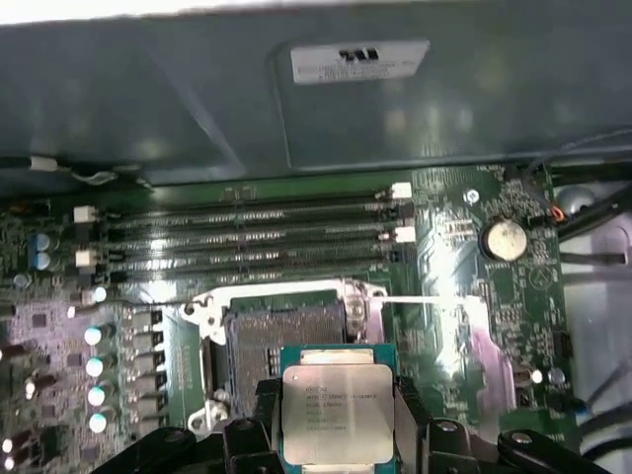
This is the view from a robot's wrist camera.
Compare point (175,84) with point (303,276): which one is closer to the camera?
Point (175,84)
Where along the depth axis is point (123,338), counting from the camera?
19.3cm
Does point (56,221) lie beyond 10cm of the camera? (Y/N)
Y
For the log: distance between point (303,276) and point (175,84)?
11.9cm
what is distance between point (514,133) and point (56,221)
21.7cm
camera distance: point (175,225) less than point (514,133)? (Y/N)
N
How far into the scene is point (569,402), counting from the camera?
18.7cm
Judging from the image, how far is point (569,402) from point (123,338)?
21.9cm
